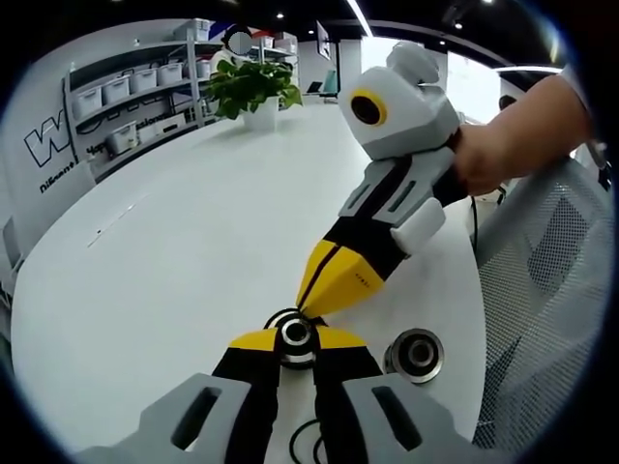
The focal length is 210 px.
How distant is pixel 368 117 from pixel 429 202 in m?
0.072

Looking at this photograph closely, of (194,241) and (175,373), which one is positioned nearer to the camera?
(175,373)

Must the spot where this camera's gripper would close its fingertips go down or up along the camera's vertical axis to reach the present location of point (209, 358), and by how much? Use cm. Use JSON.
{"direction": "down", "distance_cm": 3.4}

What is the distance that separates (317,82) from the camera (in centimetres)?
166.6

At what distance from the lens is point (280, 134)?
585mm

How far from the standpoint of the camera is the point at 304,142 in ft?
1.639

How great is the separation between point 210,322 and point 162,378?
0.070m

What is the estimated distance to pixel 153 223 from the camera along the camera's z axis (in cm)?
25.7

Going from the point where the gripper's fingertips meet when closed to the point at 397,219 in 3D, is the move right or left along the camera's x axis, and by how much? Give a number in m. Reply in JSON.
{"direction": "right", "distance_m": 0.042}

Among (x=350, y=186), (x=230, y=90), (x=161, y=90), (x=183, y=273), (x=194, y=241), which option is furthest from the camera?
(x=161, y=90)

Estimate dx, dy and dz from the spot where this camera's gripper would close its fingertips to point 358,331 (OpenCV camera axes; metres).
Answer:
(0.036, 0.014, 0.023)

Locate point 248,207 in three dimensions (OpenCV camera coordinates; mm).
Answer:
(-79, -38, 271)

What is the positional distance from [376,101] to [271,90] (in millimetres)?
648

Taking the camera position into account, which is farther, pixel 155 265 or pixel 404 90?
pixel 155 265

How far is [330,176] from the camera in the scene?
33.2 centimetres

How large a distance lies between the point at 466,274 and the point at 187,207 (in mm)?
388

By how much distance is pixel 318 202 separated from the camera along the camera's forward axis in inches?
10.71

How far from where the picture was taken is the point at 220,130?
2.618 ft

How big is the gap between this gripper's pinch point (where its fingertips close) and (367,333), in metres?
0.050

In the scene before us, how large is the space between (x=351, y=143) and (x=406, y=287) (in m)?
0.432

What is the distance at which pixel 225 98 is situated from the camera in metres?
0.558

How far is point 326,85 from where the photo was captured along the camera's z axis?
157.9 centimetres

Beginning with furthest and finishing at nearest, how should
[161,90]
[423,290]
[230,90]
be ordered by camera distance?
1. [161,90]
2. [230,90]
3. [423,290]

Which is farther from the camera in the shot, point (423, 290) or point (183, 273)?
point (183, 273)

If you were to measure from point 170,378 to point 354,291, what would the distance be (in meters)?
0.154

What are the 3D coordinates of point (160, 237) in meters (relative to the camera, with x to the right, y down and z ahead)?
(-0.202, 0.003, 0.231)

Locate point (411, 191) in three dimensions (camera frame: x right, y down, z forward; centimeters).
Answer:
(5.7, -2.4, 9.9)
